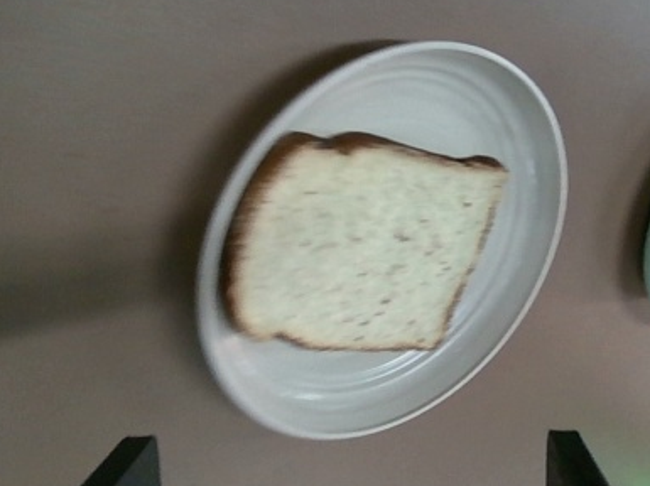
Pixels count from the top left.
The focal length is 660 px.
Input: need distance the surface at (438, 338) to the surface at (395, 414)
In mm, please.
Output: around 45 mm
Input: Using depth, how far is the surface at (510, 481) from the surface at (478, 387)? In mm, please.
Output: around 118 mm
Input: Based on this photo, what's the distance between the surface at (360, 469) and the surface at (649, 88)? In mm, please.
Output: around 290 mm
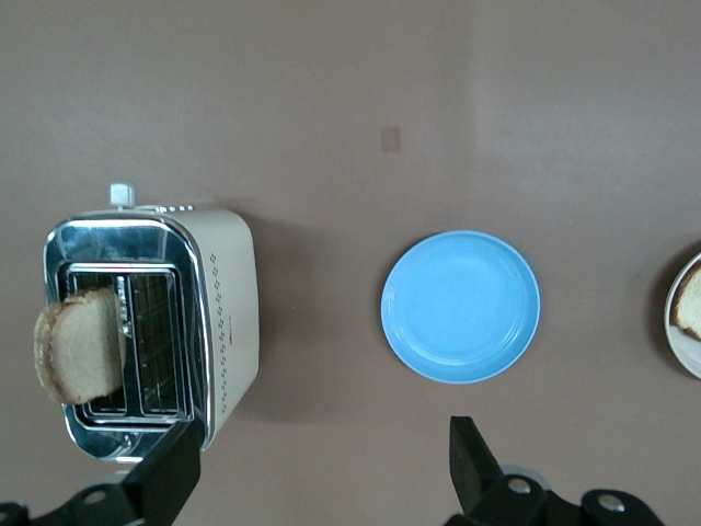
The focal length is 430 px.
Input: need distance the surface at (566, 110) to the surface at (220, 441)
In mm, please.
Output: around 635 mm
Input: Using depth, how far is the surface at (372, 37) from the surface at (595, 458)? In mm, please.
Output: around 627 mm
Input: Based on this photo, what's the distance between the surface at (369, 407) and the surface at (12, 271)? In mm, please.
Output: around 526 mm
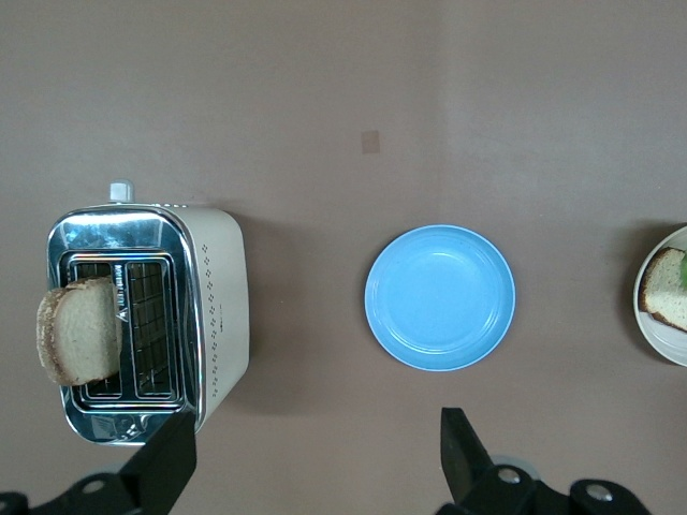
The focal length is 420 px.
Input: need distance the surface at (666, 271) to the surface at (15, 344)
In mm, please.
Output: around 916 mm
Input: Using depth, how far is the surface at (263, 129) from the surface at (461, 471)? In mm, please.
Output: around 520 mm
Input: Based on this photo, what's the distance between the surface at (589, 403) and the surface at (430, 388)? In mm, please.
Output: around 223 mm
